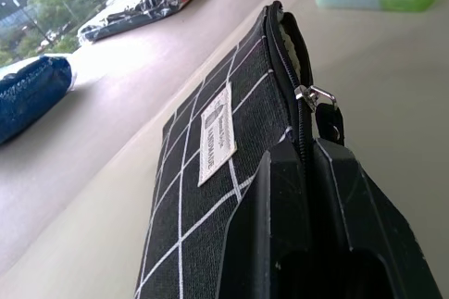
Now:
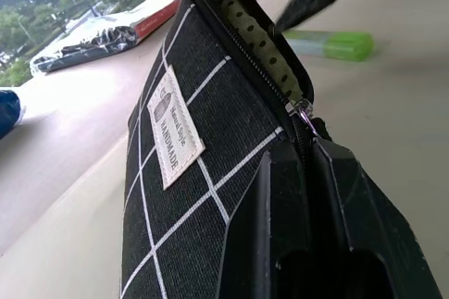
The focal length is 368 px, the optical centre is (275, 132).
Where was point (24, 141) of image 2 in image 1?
[77, 105]
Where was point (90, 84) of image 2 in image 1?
[136, 50]
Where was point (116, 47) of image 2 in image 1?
[159, 13]
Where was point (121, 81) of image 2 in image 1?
[166, 46]
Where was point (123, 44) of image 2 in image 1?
[166, 10]
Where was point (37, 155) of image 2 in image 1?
[90, 117]
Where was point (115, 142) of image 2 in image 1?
[164, 103]
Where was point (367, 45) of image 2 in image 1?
out of view
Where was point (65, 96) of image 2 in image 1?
[112, 63]
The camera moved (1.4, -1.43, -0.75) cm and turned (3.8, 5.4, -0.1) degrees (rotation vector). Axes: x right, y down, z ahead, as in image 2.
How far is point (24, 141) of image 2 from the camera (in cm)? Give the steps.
In image 1: (77, 105)
Lens distortion: too large to triangulate
Estimated depth: about 39.6 cm
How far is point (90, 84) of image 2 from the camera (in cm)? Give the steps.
In image 1: (136, 50)
Lens distortion: small
Corrected for the turn = (136, 50) rotated by (-3.8, -5.4, 0.1) degrees = (97, 72)
Parallax in y = 72 - 84 = -12 px
Pixels from centre = 72 - 132 = -60 px
Depth = (focal length * move down - pixels from centre * move ahead) / parallax = (368 * (-1.43) - (-60) * (-0.75)) / (-12) = (-526.24 - 45) / (-12) = -571.24 / (-12) = 47.6 cm
